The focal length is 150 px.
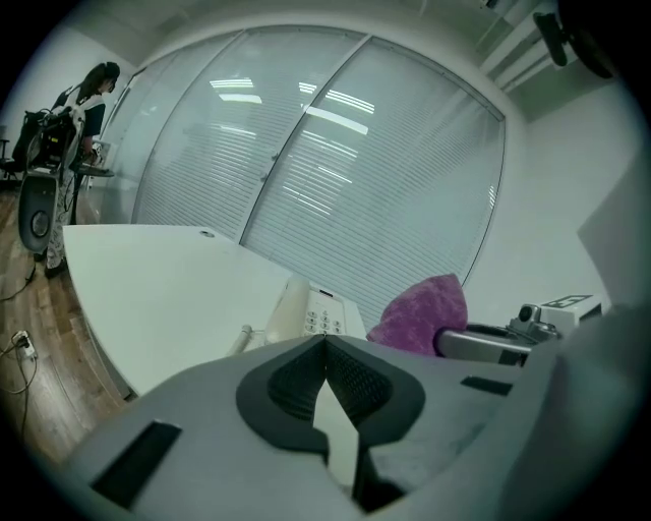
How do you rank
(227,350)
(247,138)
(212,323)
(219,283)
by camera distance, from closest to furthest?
(227,350), (212,323), (219,283), (247,138)

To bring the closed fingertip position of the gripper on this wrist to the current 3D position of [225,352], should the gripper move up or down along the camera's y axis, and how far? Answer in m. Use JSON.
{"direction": "down", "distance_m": 0.084}

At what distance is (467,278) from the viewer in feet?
1.996

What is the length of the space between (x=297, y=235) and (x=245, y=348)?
51.8 centimetres

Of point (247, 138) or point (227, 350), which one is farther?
point (247, 138)

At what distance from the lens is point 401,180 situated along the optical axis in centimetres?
59.2

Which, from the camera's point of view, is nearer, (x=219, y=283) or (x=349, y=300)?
(x=219, y=283)

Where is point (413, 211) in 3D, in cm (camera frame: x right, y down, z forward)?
(38.7, -21.4, 60.8)

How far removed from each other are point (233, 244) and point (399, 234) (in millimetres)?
728

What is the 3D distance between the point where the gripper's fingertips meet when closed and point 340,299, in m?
0.307

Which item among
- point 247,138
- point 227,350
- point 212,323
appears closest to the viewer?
point 227,350

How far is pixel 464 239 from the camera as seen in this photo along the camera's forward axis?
23.73 inches

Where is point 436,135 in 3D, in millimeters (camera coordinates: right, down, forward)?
(548, -611, 533)

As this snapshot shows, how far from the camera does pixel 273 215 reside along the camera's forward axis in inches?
25.84

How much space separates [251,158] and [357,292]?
2.620 ft

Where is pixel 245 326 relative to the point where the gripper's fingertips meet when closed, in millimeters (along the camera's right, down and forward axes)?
(-148, 63, 128)

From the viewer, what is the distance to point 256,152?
1.957 ft

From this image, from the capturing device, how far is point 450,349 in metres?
0.102

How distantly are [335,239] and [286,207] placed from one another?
0.853 feet

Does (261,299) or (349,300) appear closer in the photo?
(261,299)

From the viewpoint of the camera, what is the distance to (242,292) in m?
0.345

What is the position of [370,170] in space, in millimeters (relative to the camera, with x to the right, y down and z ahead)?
(195, -387, 596)

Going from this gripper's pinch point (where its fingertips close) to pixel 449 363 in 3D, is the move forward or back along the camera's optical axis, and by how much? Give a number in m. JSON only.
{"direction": "back", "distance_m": 0.055}

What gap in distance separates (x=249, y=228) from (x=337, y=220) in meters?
0.406

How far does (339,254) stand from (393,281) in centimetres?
27.4

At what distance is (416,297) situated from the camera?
0.133 metres

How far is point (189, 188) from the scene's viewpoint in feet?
2.098
